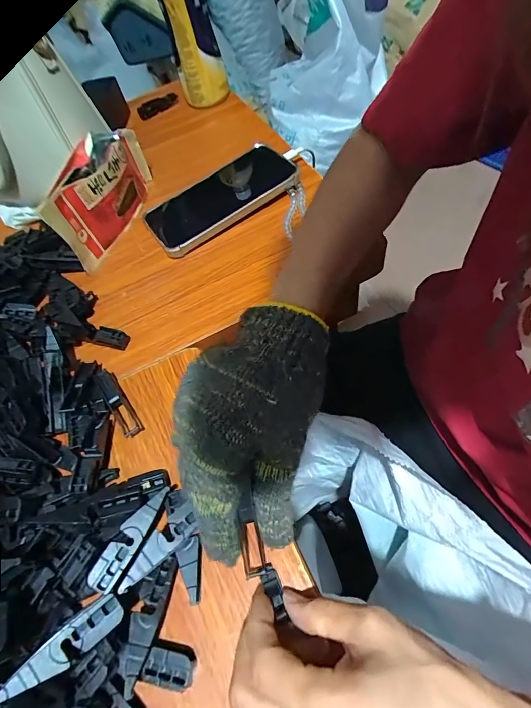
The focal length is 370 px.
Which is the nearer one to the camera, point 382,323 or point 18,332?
point 18,332

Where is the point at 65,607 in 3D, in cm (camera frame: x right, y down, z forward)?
(-12.2, 15.5, 22.8)

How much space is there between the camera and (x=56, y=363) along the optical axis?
31.3 centimetres

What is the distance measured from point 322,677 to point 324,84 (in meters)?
1.02

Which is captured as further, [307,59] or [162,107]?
[307,59]

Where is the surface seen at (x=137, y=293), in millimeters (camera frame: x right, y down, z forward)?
(-128, -61, 376)

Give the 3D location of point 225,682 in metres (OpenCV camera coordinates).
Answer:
(-0.023, 0.184, 0.209)

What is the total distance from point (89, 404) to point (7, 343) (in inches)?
4.29

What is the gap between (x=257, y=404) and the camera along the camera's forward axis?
7.69 inches

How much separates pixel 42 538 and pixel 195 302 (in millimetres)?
218

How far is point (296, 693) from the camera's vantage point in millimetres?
156

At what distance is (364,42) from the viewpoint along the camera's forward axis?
805mm

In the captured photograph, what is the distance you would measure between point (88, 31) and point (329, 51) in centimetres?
122.0

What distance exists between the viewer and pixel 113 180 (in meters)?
0.39

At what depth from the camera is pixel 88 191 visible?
0.37m

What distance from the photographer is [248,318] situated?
0.24m

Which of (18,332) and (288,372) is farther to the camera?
(18,332)

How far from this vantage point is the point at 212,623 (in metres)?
0.23

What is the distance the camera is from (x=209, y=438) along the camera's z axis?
18.7cm

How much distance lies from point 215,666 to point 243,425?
0.14 metres

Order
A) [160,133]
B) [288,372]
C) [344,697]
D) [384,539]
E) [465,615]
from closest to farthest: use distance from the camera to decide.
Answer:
[344,697] < [288,372] < [465,615] < [384,539] < [160,133]

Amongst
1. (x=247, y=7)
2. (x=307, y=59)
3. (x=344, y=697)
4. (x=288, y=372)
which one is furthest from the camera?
(x=247, y=7)

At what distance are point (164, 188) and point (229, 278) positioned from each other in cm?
18.5
